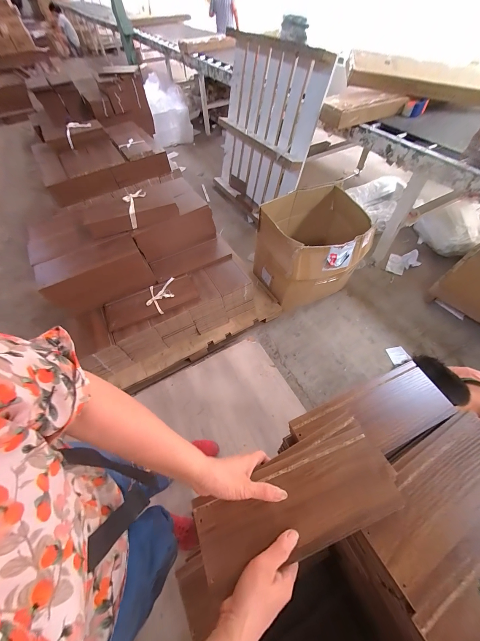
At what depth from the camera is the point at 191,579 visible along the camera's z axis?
1.602ft

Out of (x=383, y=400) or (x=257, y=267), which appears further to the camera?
(x=257, y=267)

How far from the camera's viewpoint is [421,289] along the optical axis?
73.51 inches

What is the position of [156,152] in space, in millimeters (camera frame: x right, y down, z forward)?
(-791, -1597, 2308)

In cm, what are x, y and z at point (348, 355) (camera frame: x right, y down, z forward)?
(69.4, 22.3, 155.9)

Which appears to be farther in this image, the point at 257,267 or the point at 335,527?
the point at 257,267

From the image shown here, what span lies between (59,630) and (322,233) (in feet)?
6.85

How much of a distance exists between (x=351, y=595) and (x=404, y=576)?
0.53 meters

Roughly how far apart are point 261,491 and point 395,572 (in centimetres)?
21.4

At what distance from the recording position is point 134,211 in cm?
146.1

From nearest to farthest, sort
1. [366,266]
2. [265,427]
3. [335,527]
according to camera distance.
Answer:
[335,527] → [265,427] → [366,266]

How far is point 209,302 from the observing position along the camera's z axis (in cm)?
141.4

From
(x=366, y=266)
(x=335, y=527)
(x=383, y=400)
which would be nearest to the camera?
(x=335, y=527)

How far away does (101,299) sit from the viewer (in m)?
1.36

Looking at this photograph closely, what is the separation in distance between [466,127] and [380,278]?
100.2cm

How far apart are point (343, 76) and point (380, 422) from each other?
2398 mm

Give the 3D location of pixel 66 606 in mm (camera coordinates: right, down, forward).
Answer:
(-135, 221, 189)

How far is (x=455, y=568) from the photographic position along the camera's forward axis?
1.118ft

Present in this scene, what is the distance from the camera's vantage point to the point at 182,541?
2.969ft

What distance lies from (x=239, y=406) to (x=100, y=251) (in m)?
1.12

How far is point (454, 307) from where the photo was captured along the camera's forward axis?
1.73m

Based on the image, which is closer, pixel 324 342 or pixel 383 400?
pixel 383 400

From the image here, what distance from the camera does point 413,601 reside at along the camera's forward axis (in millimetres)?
324
